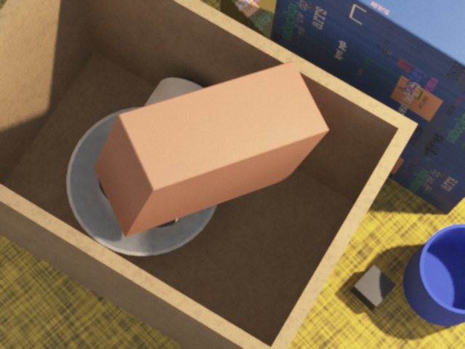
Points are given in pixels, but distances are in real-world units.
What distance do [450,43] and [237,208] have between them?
1.021 feet

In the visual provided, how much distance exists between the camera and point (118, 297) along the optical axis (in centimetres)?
86.1

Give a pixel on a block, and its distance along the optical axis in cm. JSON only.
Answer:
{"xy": [373, 288], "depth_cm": 91.7}

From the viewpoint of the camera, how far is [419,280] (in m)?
0.88

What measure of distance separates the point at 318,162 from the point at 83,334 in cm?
25.4

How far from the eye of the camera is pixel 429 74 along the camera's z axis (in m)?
0.74

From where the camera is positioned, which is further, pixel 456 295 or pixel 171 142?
pixel 456 295

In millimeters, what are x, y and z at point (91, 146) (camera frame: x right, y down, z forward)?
(-126, -25, 948)

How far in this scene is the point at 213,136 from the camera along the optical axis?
71.9cm

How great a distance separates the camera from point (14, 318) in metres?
0.93

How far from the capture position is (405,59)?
29.32 inches

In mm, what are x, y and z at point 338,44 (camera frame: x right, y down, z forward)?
(79, -97, 790)

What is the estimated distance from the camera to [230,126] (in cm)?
72.6

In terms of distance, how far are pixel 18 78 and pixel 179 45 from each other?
131mm

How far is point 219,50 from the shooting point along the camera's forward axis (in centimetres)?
81.1

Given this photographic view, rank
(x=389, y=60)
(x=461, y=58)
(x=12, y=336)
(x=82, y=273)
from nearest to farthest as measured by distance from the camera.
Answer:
1. (x=461, y=58)
2. (x=389, y=60)
3. (x=82, y=273)
4. (x=12, y=336)

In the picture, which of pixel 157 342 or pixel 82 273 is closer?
pixel 82 273

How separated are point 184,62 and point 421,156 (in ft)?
0.69
